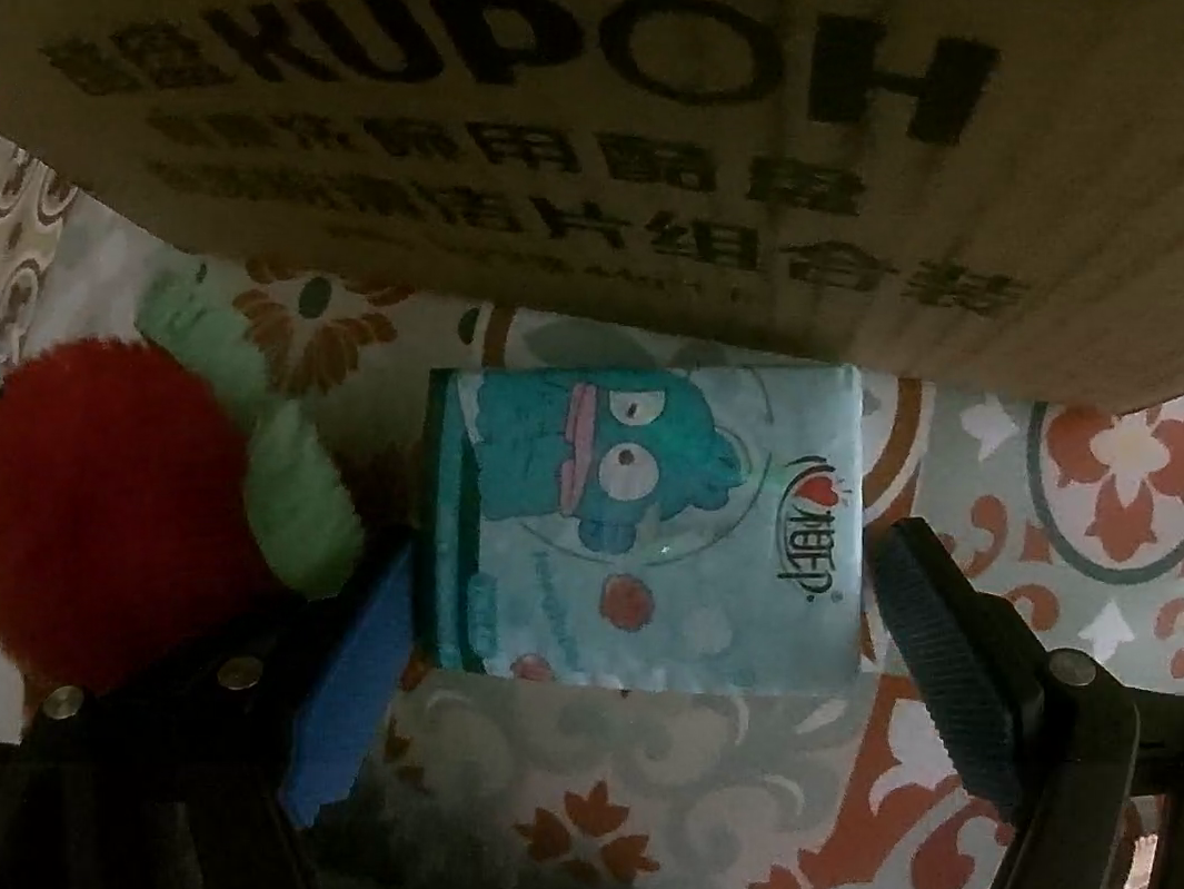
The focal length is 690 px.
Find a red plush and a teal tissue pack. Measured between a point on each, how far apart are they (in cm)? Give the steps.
Red plush: at (113, 541), depth ≈ 7.9 cm
Teal tissue pack: at (626, 525), depth ≈ 10.0 cm
Offset across the image ≈ 8.0 cm
Depth offset = 10.0 - 7.9 = 2.1 cm
Straight-line distance = √(offset across the image² + depth offset²) = √(8.0² + 2.1²) = 8.3 cm
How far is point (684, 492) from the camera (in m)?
0.10
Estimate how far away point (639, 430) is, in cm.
10.4
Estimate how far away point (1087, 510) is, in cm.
11.3
